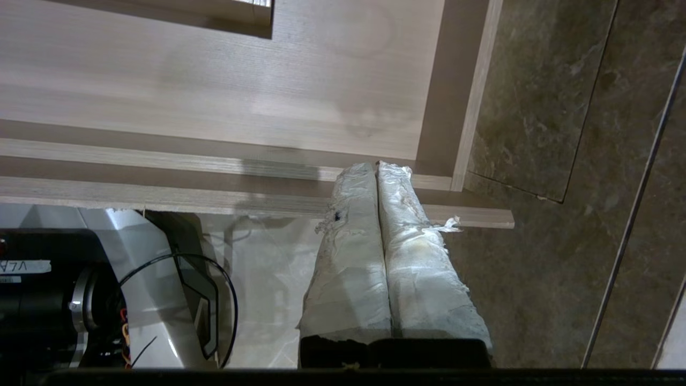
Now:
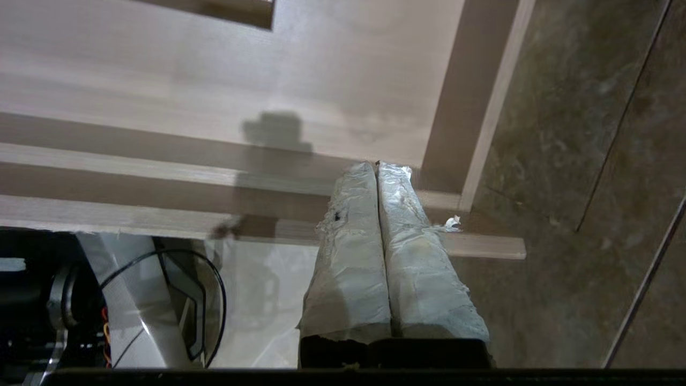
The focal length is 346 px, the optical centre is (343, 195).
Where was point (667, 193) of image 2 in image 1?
[635, 155]
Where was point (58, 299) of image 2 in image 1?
[79, 301]
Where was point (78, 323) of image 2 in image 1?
[98, 327]
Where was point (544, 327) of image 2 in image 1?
[541, 299]
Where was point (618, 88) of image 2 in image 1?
[586, 68]
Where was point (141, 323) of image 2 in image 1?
[158, 320]
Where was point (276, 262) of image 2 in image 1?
[284, 267]
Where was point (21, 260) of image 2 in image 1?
[47, 262]
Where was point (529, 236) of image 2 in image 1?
[520, 213]
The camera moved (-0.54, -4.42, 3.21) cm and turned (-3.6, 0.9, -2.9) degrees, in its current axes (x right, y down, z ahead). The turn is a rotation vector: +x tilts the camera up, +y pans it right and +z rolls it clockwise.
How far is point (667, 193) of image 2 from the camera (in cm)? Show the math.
Match in image 1: (635, 155)
Lens distortion: small
Without the rotation = (635, 155) rotated by (3.6, -0.9, 2.9) degrees = (630, 148)
Disparity in y = 148 - 193 = -45 px
Pixels from centre = 148 - 195 = -47 px
Depth = (focal length * move down - pixels from centre * move ahead) / disparity = (346 * (-4.42) - (-47) * 3.21) / (-45) = (-1529.32 - (-150.87)) / (-45) = -1378.45 / (-45) = 30.6 cm
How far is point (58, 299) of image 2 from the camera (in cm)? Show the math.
Match in image 1: (79, 301)
Lens distortion: small
Without the rotation = (79, 301) rotated by (3.6, -0.9, 2.9) degrees = (70, 265)
Disparity in y = 265 - 299 = -34 px
Pixels from centre = 265 - 195 = 70 px
Depth = (focal length * move down - pixels from centre * move ahead) / disparity = (346 * (-4.42) - 70 * 3.21) / (-34) = (-1529.32 - 224.7) / (-34) = -1754.02 / (-34) = 51.6 cm
